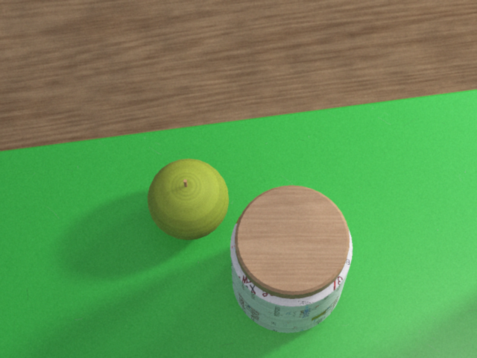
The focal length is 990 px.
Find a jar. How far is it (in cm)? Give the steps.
Position in the image: (290, 258)
Edge pixels: (231, 258), (351, 258)
Size in the image = 351 - 231 = 120 px
Real size: about 8.4 cm
Distance = focal length * real size / size in the image = 990 * 8.4 / 120 = 69.3 cm
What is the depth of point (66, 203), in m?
0.812
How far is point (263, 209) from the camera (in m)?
0.695
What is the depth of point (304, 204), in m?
0.696
